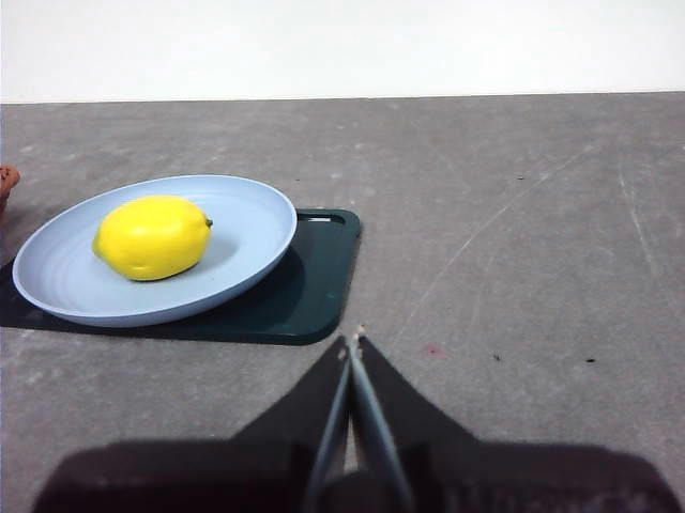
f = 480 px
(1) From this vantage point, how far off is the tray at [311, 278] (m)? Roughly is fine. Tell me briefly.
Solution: The range from the camera to the tray at [311, 278] is 0.35m.
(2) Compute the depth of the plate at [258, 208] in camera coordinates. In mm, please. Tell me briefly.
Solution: The plate at [258, 208] sits 410mm from the camera.
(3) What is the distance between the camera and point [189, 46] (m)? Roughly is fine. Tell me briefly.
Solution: Seen from the camera, point [189, 46] lies at a depth of 0.73m.
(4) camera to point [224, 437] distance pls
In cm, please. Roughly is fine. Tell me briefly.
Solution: Point [224, 437] is at a depth of 25cm.
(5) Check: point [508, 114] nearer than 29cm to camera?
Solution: Nope.
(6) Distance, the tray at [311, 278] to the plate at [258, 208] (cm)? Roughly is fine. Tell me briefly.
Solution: The real-world distance between the tray at [311, 278] and the plate at [258, 208] is approximately 9cm.
